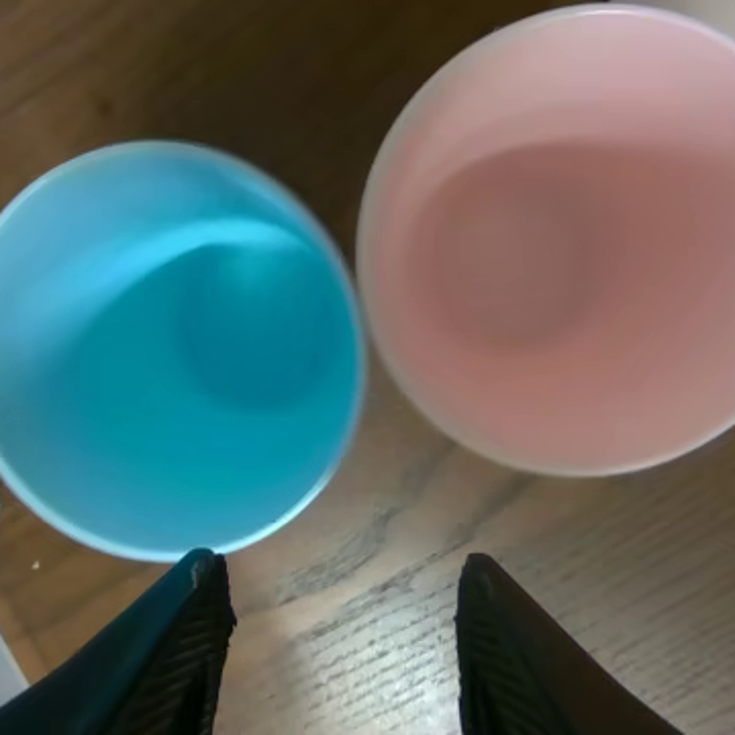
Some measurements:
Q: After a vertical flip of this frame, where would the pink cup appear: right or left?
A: Right
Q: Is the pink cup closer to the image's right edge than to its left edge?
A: Yes
